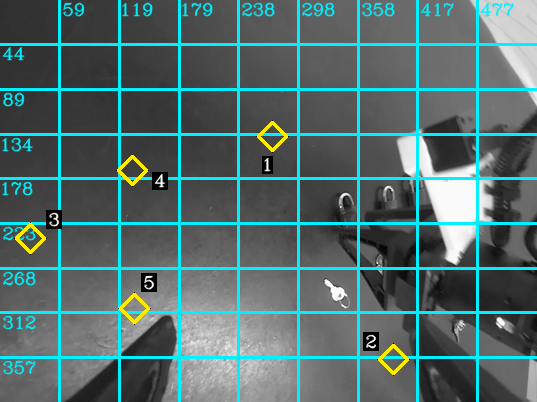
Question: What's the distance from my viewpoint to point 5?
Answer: 193 mm

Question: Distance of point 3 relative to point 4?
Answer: 68 mm

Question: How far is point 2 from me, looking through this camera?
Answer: 317 mm

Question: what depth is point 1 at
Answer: 240 mm

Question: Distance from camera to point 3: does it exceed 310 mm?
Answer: nope

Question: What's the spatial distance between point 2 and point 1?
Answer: 305 mm

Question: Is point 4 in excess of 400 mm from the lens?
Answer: nope

